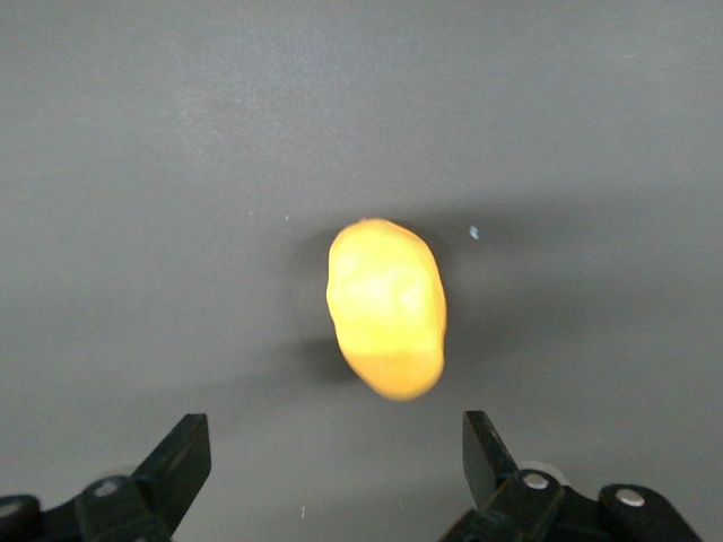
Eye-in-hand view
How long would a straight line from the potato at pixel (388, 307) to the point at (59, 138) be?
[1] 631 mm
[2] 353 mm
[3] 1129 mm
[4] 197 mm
4
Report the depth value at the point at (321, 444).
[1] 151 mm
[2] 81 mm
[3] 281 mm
3
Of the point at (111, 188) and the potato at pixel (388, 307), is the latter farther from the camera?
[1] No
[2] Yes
1
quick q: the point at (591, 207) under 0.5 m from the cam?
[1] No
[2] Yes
2
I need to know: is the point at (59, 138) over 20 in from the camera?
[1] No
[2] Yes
1
